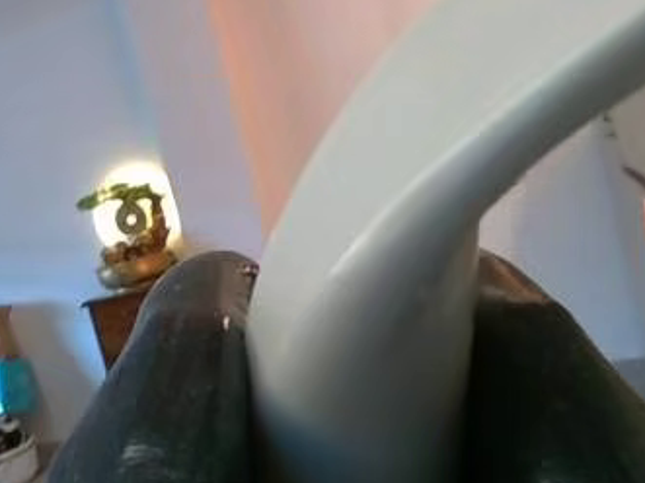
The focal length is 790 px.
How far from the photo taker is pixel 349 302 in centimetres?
5.9

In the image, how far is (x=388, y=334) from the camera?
0.060 metres

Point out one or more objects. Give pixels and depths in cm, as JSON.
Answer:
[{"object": "long dustpan handle", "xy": [386, 372], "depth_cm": 6.1}]

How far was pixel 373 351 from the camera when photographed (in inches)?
2.38

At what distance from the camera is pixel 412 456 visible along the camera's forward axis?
0.213 ft

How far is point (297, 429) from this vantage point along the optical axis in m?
0.063

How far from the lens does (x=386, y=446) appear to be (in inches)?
2.50
